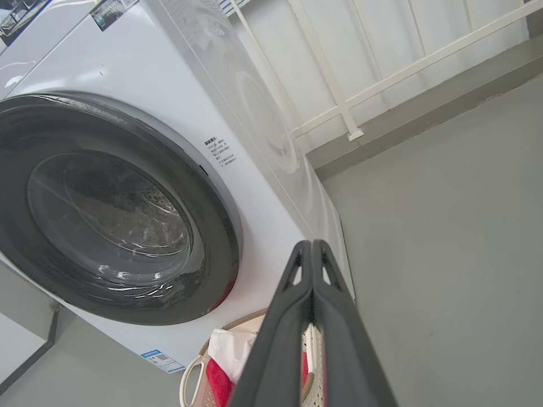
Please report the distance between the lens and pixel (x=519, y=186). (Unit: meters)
Around 0.614 meters

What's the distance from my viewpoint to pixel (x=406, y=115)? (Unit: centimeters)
Around 119.8 centimeters

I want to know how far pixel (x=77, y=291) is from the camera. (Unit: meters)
Around 0.610 meters

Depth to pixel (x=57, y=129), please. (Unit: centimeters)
Around 41.5 centimeters

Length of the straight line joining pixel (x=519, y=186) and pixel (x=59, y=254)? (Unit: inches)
Around 41.5 inches

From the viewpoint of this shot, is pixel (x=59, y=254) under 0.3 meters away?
No

